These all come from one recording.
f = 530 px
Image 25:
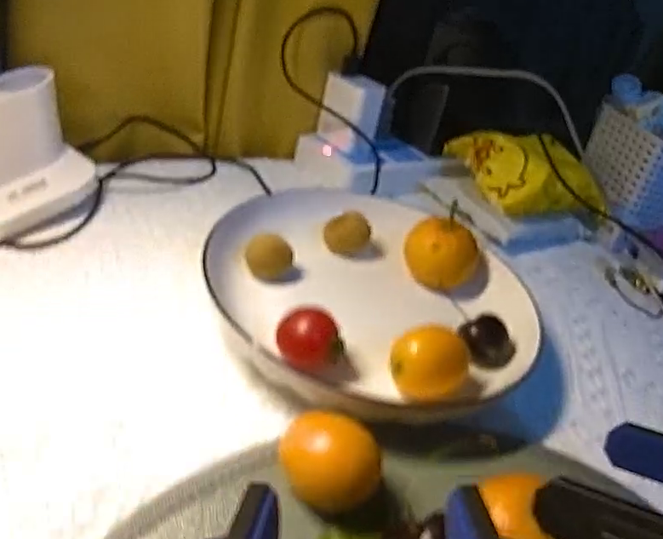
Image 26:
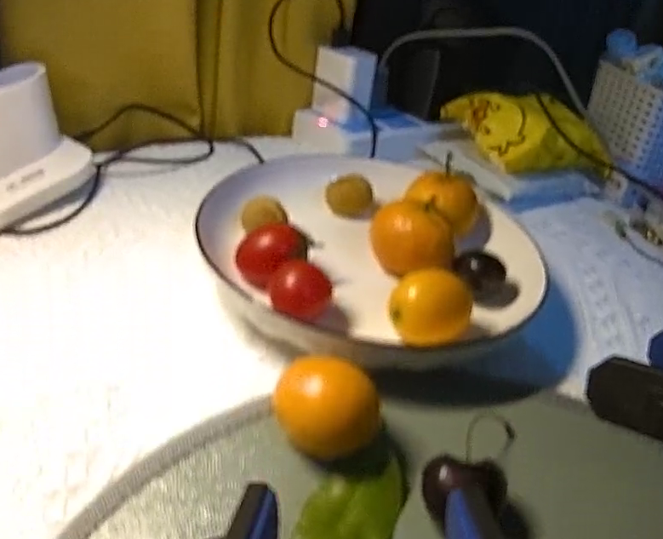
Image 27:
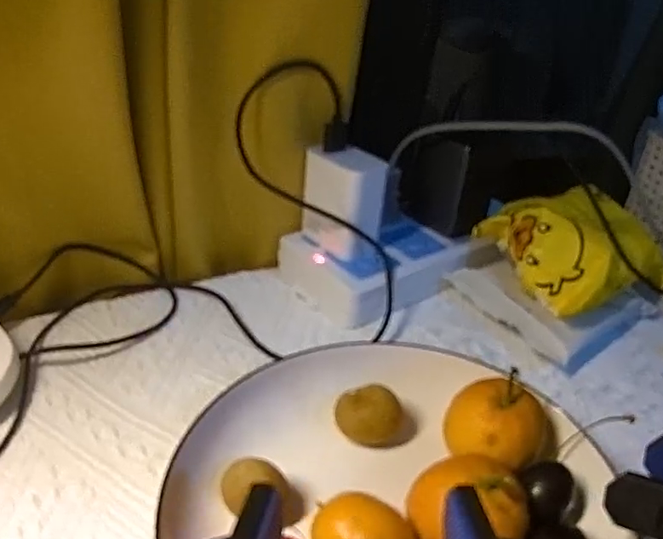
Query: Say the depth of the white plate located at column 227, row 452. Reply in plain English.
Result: It's roughly 18.7 cm from the lens.
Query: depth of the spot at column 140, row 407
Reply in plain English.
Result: About 22.5 cm.
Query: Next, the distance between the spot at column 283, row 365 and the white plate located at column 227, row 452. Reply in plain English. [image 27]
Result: roughly 4.5 cm
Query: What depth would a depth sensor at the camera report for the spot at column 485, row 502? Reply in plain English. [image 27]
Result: The spot at column 485, row 502 sits about 15.2 cm away.
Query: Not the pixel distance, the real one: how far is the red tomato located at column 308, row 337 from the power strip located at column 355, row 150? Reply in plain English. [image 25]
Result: 22.2 cm
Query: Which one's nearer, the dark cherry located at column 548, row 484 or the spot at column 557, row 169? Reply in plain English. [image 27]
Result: The dark cherry located at column 548, row 484 sits closer.
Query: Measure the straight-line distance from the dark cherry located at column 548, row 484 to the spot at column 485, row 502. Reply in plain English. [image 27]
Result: 3.7 cm
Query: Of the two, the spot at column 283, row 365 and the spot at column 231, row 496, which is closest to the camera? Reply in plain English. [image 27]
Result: Should be the spot at column 231, row 496.
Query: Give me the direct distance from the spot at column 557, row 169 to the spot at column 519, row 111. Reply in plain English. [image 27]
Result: It comes to 13.7 cm.
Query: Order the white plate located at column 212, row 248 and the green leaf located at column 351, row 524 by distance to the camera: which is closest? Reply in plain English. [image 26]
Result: The green leaf, by the look of it.
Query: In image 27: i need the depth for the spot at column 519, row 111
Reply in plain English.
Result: Roughly 46.2 cm from the viewpoint.
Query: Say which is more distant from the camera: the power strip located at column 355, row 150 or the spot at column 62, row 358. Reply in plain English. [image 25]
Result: Looks like the power strip located at column 355, row 150.
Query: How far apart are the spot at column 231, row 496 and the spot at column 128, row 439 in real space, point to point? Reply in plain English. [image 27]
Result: Best guess: 6.8 cm.
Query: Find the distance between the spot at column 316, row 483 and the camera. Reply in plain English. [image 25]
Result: Its depth is about 15.9 cm.
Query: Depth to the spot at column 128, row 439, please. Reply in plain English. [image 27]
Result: The spot at column 128, row 439 sits about 20.8 cm away.
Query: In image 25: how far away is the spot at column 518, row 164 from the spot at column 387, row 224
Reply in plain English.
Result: Around 13.2 cm.
